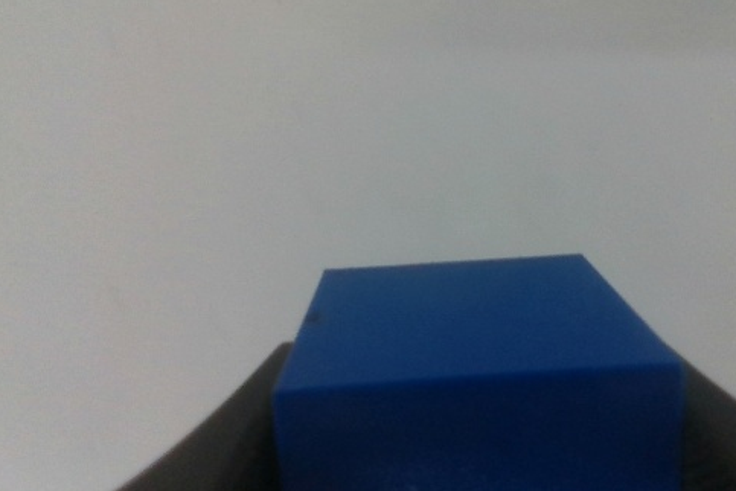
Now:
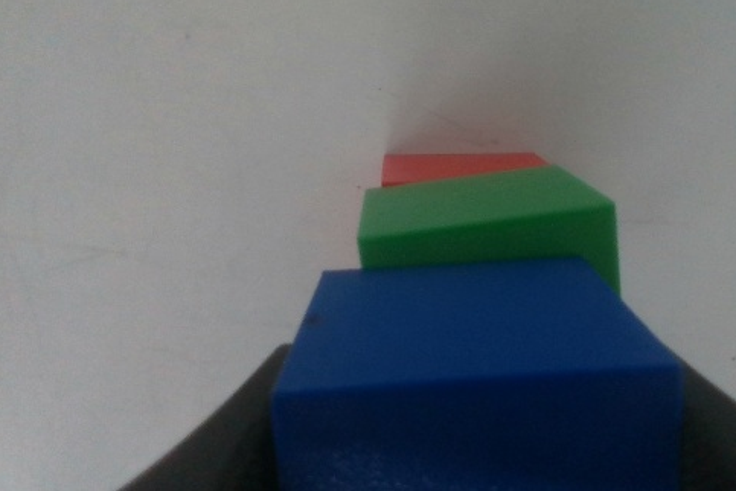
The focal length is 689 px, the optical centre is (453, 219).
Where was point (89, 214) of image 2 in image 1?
out of view
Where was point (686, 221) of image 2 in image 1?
out of view
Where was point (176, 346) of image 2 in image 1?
out of view
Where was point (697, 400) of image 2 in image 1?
on the gripper
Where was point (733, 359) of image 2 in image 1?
out of view
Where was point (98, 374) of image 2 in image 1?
out of view
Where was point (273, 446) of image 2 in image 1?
on the gripper
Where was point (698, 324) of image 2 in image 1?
out of view
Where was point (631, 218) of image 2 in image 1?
out of view
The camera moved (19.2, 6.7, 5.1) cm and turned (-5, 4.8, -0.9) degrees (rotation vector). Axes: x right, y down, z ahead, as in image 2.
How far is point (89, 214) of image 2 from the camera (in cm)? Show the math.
In image 1: out of view, so can't triangulate
Estimated depth ≈ 20.7 cm
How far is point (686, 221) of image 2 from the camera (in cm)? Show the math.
In image 1: out of view, so can't triangulate
Estimated depth ≈ 24.1 cm
